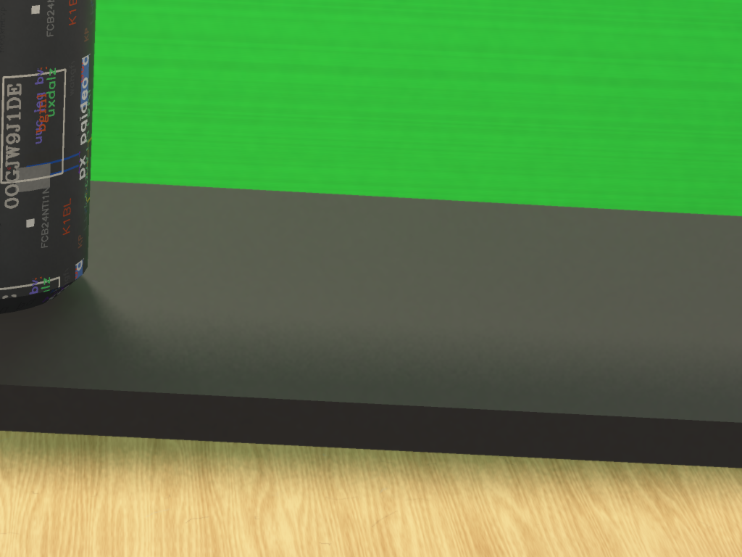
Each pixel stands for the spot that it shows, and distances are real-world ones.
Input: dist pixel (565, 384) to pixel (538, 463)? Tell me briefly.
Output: About 72.9 centimetres, straight-line.
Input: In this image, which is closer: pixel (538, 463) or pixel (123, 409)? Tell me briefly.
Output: Closer: pixel (123, 409)
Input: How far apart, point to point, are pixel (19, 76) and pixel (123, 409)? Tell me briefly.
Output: Looks like 8.6 centimetres.
